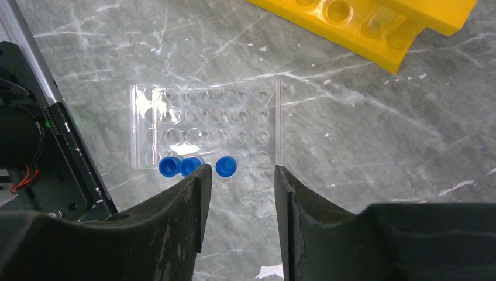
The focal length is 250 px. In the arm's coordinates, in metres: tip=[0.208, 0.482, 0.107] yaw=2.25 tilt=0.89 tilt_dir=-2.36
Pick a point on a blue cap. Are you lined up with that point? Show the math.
Blue cap: pixel (226, 166)
Spot straight below the gripper: (260, 159)
Gap right in the image ≈ -0.013 m
Gap up in the image ≈ 0.001 m
Image right, in the arm's axes = (cos(yaw), sin(yaw)) = (cos(2.25), sin(2.25)) = (-0.628, 0.778)
Image up, in the arm's axes = (-sin(yaw), cos(yaw)) = (-0.778, -0.628)
Move = gap right × image right + gap up × image up = -0.013 × (-0.628, 0.778) + 0.001 × (-0.778, -0.628) = (0.007, -0.011) m
Goal = tip + move = (0.208, 0.482) + (0.007, -0.011) = (0.215, 0.471) m
Distance to move = √(0.007² + (-0.011)²) = 0.013 m
Lined up (within 0.02 m)? 0.013 < 0.02, so yes
